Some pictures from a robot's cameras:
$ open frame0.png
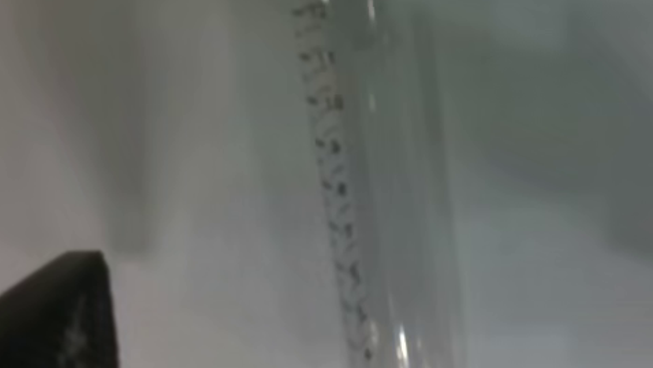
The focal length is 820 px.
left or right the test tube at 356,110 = left
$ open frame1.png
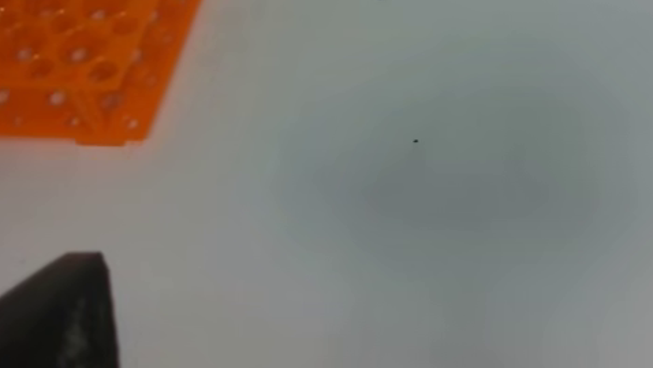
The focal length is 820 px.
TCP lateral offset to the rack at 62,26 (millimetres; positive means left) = 201
